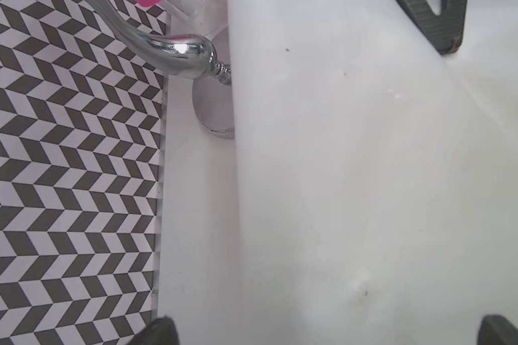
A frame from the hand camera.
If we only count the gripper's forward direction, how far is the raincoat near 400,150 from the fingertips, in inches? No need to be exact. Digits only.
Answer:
2
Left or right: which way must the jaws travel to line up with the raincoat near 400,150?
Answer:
right
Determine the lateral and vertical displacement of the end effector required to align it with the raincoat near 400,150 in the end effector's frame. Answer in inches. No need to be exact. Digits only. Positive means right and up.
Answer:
[2, 1]
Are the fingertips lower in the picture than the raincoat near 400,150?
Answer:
yes
